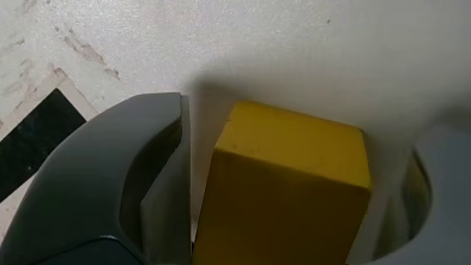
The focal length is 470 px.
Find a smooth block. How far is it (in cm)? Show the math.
Position in the image: (283, 200)
Endpoints: (206, 183), (362, 220)
Size in the image = √((362 − 206)² + (220 − 183)²) = 160 px
Actual size ≈ 3.8 cm
Distance from the camera = focal length × actual size ÷ size in the image = 470 × 3.8 ÷ 160 = 11.2 cm
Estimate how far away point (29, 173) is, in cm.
18.7
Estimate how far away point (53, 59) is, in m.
0.162
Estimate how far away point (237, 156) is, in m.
0.114
